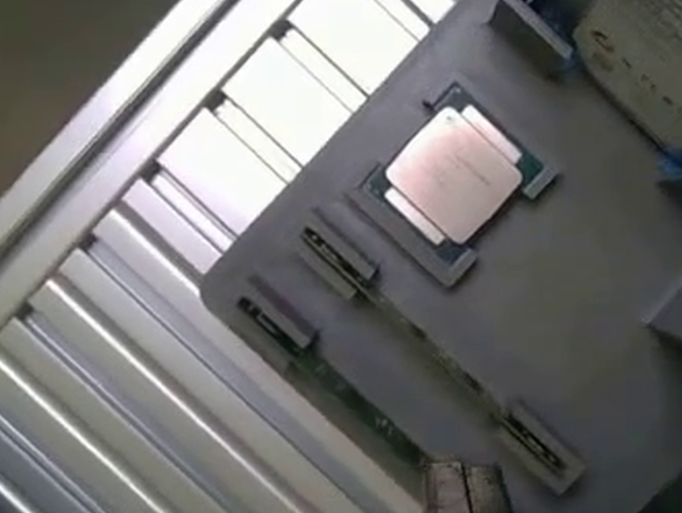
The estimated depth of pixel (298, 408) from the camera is 341 mm.
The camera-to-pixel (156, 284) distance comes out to 346 mm.
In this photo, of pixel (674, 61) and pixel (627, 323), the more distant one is pixel (627, 323).
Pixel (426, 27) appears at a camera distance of 332 mm.
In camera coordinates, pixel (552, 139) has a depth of 322 mm.
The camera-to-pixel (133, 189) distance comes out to 344 mm.
